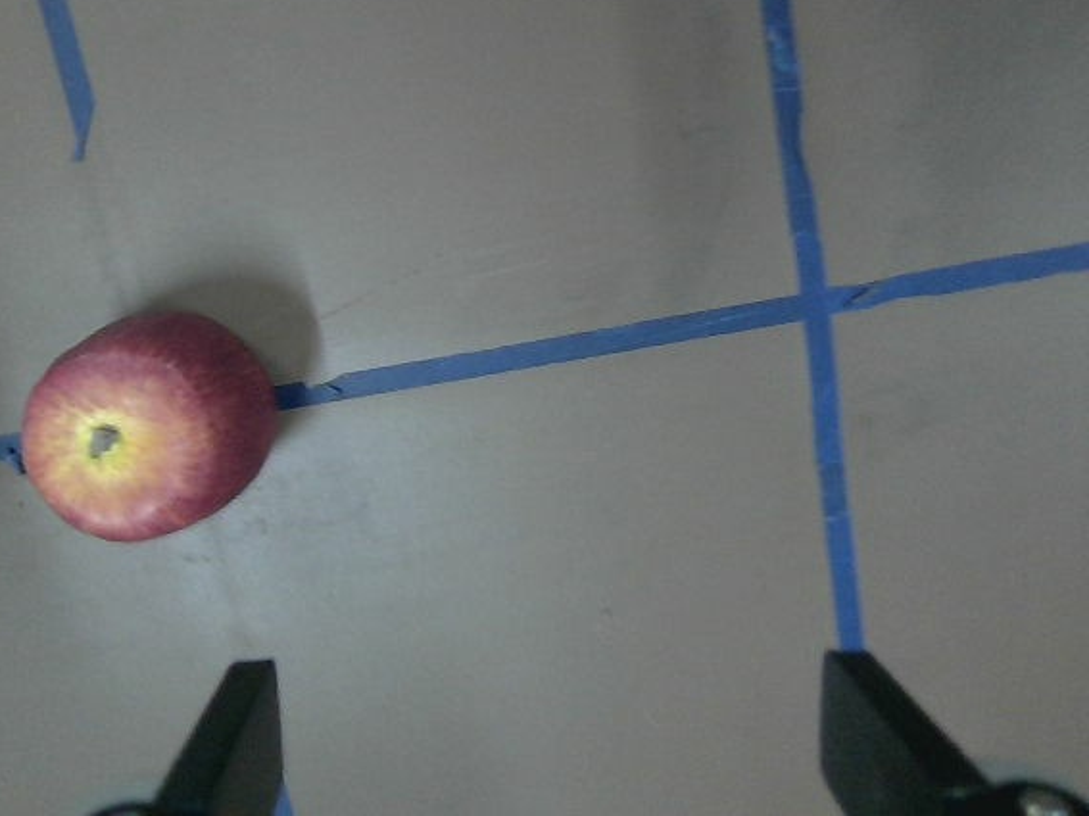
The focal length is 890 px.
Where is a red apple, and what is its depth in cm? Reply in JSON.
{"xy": [152, 421], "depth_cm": 28.4}
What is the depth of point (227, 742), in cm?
12.0
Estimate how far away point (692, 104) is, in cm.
30.7
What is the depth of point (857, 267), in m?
0.319
